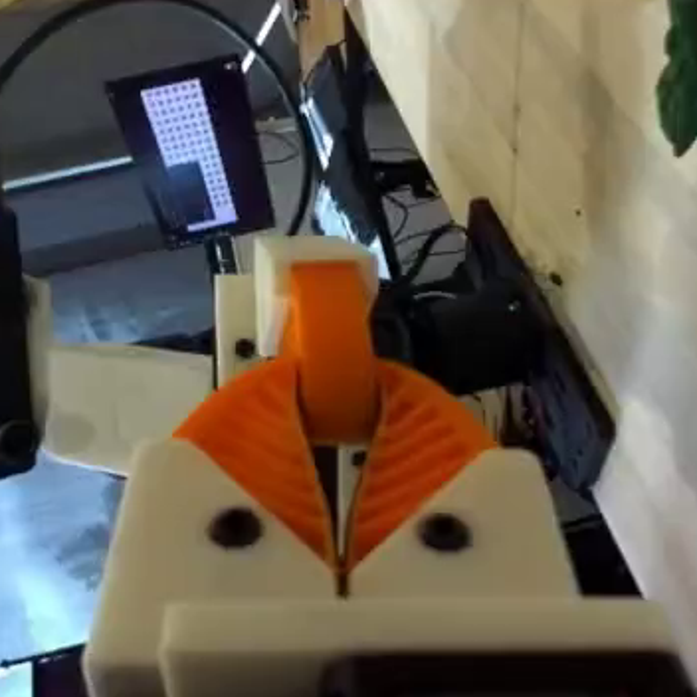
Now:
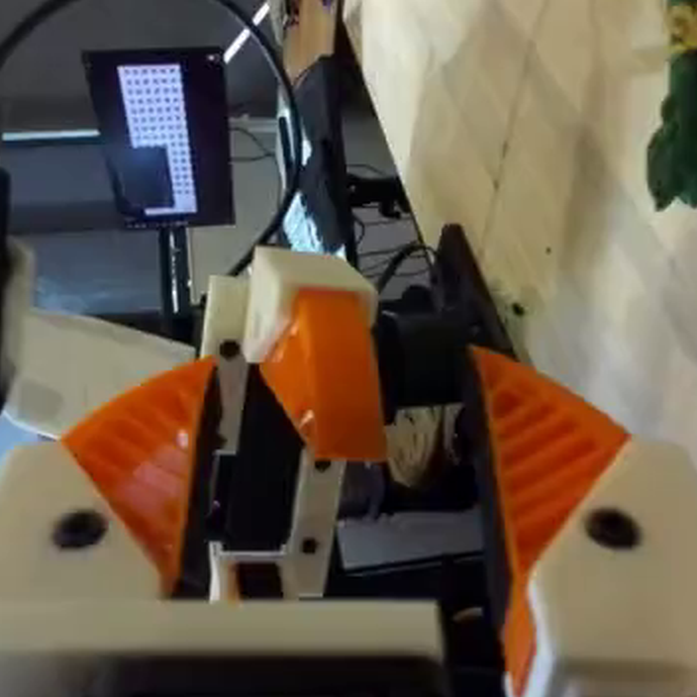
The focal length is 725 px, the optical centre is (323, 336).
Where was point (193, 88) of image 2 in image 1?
[214, 99]
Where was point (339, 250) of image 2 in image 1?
[374, 240]
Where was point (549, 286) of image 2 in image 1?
[584, 250]
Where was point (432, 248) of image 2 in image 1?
[462, 226]
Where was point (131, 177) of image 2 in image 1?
[169, 196]
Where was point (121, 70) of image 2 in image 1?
[144, 94]
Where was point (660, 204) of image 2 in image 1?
[679, 149]
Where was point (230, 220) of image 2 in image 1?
[271, 224]
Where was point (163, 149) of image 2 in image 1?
[196, 164]
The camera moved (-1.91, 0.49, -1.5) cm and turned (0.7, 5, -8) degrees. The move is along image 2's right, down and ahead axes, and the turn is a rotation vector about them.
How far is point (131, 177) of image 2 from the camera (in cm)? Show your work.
In image 1: (169, 196)
Lens distortion: small
With the camera's turn undone = (169, 196) rotated by (-0.7, -5, 8) degrees = (123, 177)
Parallax in x = 123 - 131 = -8 px, too small to triangulate
Estimated depth ≈ 210.8 cm
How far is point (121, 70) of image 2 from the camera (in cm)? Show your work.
In image 1: (144, 94)
Lens distortion: small
With the camera's turn undone = (144, 94) rotated by (-0.7, -5, 8) degrees = (112, 71)
Parallax in x = 112 - 121 = -9 px, too small to triangulate
Estimated depth ≈ 183.9 cm
